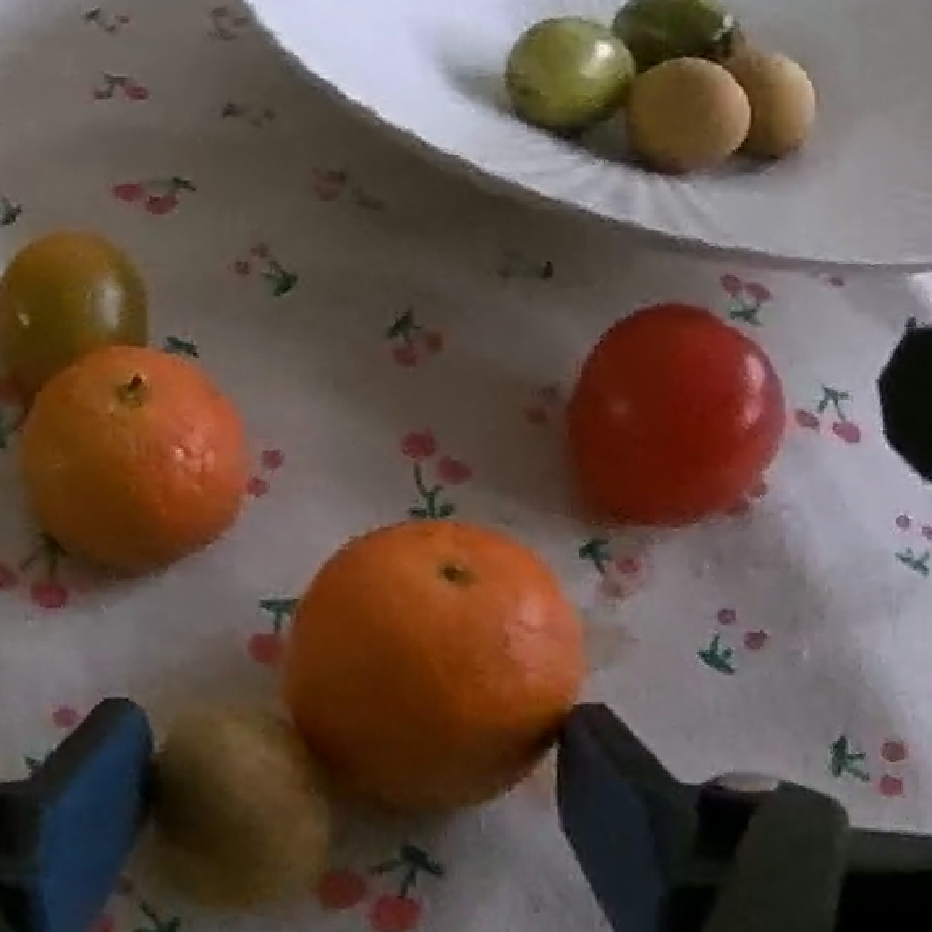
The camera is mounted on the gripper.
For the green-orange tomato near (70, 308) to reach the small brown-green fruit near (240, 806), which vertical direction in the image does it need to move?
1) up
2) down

2

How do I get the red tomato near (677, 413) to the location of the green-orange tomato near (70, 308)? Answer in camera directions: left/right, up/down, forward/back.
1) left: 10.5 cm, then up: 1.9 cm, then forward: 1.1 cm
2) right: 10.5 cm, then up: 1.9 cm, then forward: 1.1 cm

1

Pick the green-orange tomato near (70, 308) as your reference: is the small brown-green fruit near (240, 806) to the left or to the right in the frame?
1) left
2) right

2

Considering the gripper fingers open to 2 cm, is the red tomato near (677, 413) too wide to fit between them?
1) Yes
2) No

1

